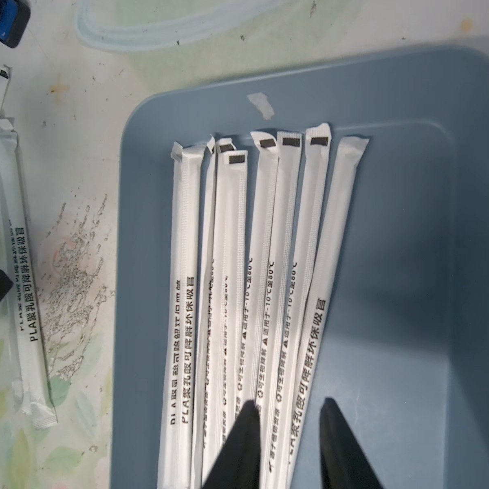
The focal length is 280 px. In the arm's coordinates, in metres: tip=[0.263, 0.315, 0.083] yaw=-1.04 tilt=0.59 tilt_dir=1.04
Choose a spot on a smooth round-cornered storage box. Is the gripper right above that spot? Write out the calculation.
Smooth round-cornered storage box: pixel (416, 254)
Spot straight below the gripper: (316, 351)
Error right in the image ~ 0.053 m
Error up in the image ~ 0.052 m
Image right, in the arm's axes = (cos(yaw), sin(yaw)) = (cos(-1.04), sin(-1.04)) = (0.506, -0.862)
Image up, in the arm's axes = (-sin(yaw), cos(yaw)) = (0.862, 0.506)
Move = error right * image right + error up * image up = 0.053 * (0.506, -0.862) + 0.052 * (0.862, 0.506) = (0.072, -0.019) m
New position = tip + move = (0.263, 0.315) + (0.072, -0.019) = (0.335, 0.296) m
Length of the move = sqrt(0.072**2 + (-0.019)**2) = 0.074 m
Lined up (within 0.02 m)? 0.074 >= 0.02, so no
